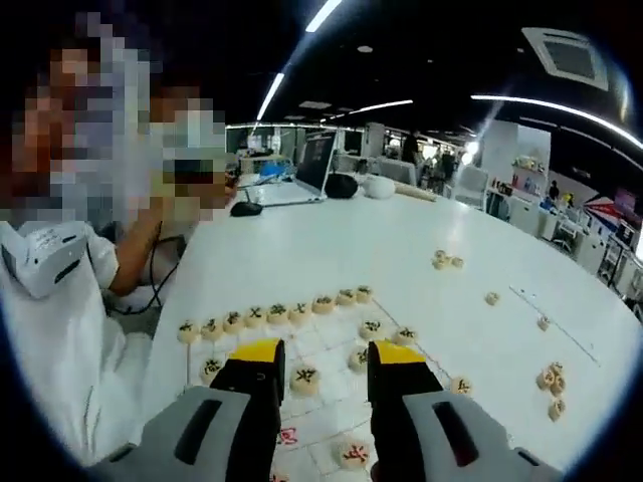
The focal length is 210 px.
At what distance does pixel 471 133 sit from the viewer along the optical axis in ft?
12.128

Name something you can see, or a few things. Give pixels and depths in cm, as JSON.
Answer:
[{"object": "mouse", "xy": [244, 209], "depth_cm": 58.7}, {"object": "laptop", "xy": [311, 165], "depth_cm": 82.3}, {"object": "chessboard", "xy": [332, 347], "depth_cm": 21.0}]

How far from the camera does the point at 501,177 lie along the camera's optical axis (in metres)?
3.029

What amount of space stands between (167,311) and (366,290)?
11.28 inches

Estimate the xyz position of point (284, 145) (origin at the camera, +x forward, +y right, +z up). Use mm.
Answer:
(5111, -1054, 2601)

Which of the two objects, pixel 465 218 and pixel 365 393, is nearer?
pixel 365 393

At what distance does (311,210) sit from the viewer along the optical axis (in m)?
0.664

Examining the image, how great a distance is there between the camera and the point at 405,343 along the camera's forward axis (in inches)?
8.14

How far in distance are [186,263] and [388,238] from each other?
17.22 inches

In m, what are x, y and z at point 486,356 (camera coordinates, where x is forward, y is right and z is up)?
(0.173, 0.196, -0.138)

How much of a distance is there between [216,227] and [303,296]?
0.356m

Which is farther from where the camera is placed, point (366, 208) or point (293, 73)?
point (293, 73)

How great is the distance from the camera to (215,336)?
20.2cm

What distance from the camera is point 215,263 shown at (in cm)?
35.1

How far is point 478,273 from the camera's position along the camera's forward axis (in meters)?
0.343

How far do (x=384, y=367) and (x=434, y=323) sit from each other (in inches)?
7.77

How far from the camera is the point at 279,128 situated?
514.3cm

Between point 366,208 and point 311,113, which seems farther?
point 311,113
